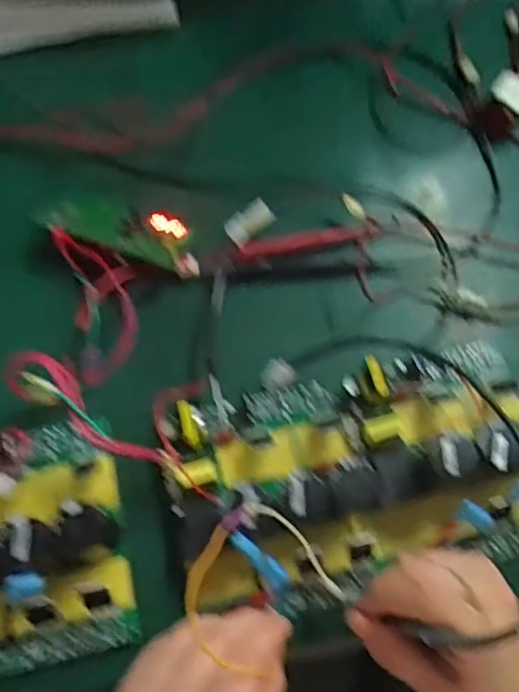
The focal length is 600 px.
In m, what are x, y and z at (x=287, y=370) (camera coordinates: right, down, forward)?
(0.019, 0.017, 0.406)

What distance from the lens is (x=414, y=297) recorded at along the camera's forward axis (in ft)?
1.430

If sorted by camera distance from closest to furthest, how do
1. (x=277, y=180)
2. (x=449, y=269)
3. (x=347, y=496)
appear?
(x=347, y=496) < (x=449, y=269) < (x=277, y=180)

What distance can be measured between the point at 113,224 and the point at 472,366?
277 mm

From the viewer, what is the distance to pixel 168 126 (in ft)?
1.668

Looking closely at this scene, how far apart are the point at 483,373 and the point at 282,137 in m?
0.249

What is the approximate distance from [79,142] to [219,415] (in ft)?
0.862

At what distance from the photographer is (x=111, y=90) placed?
1.719ft

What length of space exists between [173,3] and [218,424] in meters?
0.379

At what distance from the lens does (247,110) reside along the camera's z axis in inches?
19.81

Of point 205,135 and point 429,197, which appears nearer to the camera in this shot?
point 429,197

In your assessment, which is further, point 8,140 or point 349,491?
point 8,140

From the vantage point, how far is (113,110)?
20.32 inches

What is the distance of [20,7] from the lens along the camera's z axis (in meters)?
0.533

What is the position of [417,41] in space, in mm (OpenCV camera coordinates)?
(134, -257, 509)

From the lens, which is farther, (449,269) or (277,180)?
(277,180)

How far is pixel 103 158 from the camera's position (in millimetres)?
488

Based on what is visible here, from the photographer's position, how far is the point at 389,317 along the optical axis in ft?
1.392

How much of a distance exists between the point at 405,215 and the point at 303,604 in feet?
0.945

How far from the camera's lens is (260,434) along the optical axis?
39.8 centimetres

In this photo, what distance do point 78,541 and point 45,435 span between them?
0.301ft

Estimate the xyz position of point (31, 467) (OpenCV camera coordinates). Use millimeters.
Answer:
(-147, 78, 391)

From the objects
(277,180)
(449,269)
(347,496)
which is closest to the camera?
(347,496)
